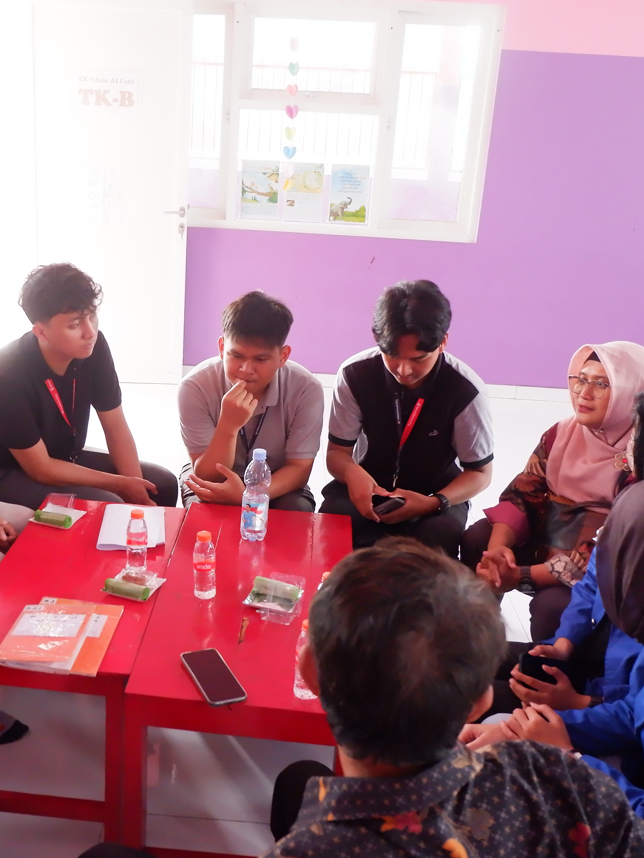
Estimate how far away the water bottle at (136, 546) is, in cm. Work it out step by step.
Endpoints: (135, 508), (135, 583)
Real size ≈ 18.3 cm
Size in pixels = 583 - 508 = 75 px
Focal length ≈ 860 px
Distance = focal length * real size / size in pixels = 860 * 18.3 / 75 = 209.8 cm
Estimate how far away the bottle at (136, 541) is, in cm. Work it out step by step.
Endpoints: (140, 508), (134, 583)
Real size ≈ 18.3 cm
Size in pixels = sqrt((140 - 134)^2 + (583 - 508)^2) = 75 px
Distance = focal length * real size / size in pixels = 860 * 18.3 / 75 = 209.8 cm
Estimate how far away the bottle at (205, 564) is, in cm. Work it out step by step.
Endpoints: (204, 530), (204, 599)
Real size ≈ 15.1 cm
Size in pixels = 599 - 530 = 69 px
Distance = focal length * real size / size in pixels = 860 * 15.1 / 69 = 188.2 cm
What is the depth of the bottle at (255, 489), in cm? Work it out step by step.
Endpoints: (260, 448), (251, 541)
Real size ≈ 23.1 cm
Size in pixels = sqrt((260 - 251)^2 + (541 - 448)^2) = 93 px
Distance = focal length * real size / size in pixels = 860 * 23.1 / 93 = 213.6 cm
